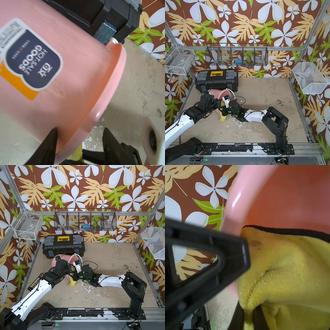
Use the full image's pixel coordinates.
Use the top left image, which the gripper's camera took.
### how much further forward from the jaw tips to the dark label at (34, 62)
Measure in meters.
Counting only the direction the gripper points, the dark label at (34, 62) is ahead of the jaw tips by 0.025 meters.

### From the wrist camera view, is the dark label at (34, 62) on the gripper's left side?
yes

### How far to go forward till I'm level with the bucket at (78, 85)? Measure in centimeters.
To be level with the bucket at (78, 85), the gripper must still advance 1.5 centimeters.

